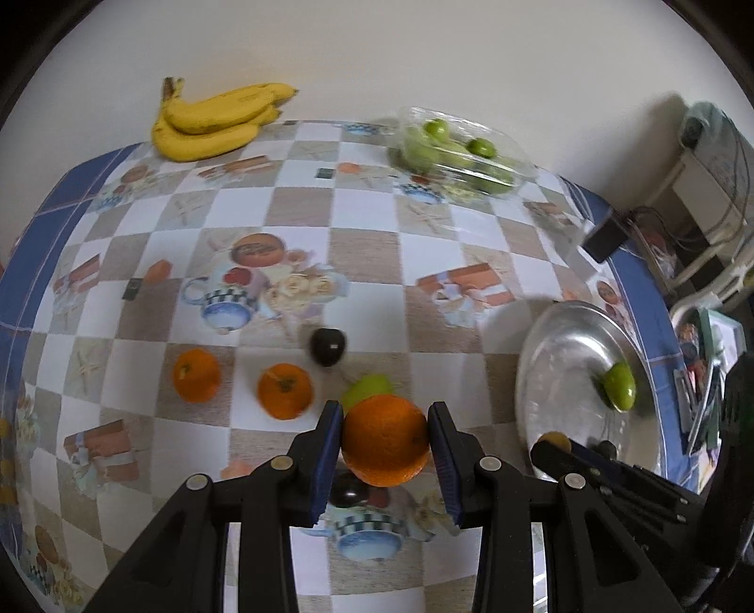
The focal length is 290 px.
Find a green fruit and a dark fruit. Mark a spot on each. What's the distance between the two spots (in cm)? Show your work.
Green fruit: pixel (618, 384), depth ≈ 22.1 cm
Dark fruit: pixel (328, 341), depth ≈ 19.3 cm
Difference across the image ≈ 28.4 cm
Depth difference = 22.1 − 19.3 = 2.8 cm
Straight-line distance = √(difference across the image² + depth difference²) = √(28.4² + 2.8²) = 28.5 cm
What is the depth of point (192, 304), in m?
0.203
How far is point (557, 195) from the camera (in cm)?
39.6
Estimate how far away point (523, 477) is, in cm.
6.8
